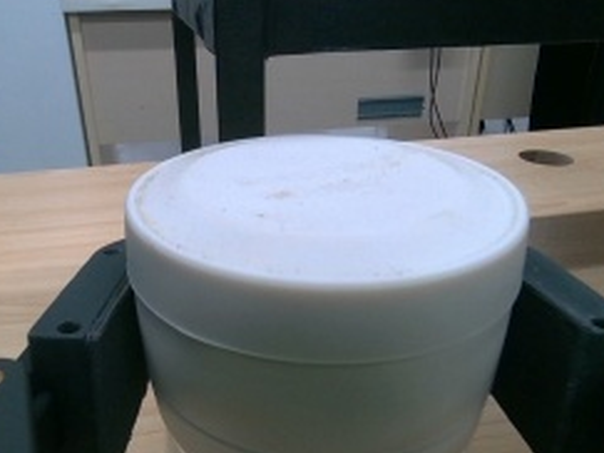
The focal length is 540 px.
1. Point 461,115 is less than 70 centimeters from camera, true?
Nope.
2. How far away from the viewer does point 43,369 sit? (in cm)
6.7 centimeters.
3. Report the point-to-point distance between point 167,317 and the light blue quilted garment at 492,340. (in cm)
I don't see any light blue quilted garment in this image.
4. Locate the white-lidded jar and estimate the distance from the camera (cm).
326,312, 5.8 centimeters
